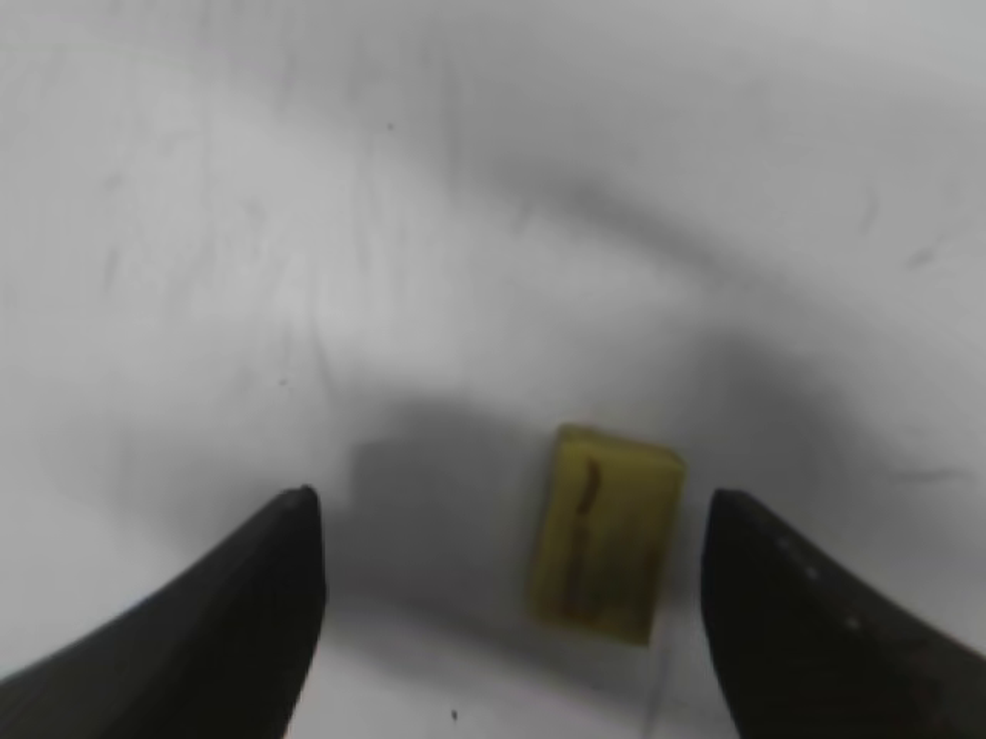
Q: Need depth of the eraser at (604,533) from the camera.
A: Approximately 13 cm
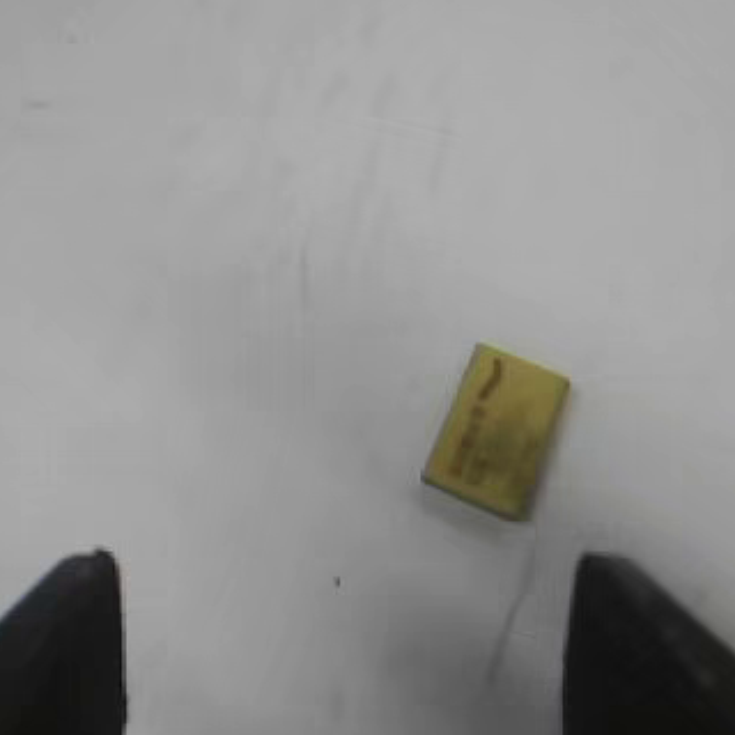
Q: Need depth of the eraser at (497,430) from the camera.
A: Approximately 23 cm
